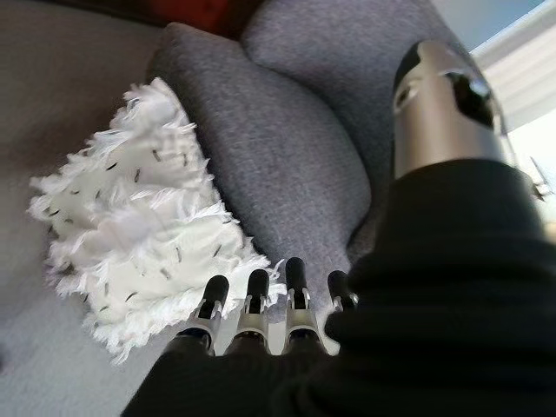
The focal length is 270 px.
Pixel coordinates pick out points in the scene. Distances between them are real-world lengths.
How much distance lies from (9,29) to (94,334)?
819mm

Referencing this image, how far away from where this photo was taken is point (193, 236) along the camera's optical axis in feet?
1.413

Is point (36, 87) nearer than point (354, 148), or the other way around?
point (36, 87)

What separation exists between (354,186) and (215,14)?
1038 mm

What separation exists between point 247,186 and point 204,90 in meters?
0.201

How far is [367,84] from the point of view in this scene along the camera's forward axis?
857 millimetres

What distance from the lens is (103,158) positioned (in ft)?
1.427

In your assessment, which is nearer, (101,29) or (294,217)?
(294,217)

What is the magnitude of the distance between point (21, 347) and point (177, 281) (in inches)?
13.25

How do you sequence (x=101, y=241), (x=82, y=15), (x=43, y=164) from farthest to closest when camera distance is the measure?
(x=82, y=15) > (x=43, y=164) > (x=101, y=241)

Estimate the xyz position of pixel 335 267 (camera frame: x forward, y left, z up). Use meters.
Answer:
(0.568, -0.125, -0.118)

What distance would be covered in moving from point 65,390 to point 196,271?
1.210 ft

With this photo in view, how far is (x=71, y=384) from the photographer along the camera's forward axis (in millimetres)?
507

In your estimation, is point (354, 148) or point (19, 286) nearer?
point (19, 286)

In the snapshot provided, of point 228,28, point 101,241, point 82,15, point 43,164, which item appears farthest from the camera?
point 228,28

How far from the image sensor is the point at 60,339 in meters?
0.522

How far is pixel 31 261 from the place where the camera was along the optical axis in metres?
0.537

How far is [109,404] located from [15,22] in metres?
0.990

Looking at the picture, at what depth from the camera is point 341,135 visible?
2.878 ft

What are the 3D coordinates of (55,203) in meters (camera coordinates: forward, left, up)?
(0.505, 0.420, 0.015)

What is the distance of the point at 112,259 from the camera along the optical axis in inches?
17.47

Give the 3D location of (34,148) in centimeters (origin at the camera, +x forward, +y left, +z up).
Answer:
(61.9, 56.5, 14.8)

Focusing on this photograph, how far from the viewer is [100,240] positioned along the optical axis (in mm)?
444
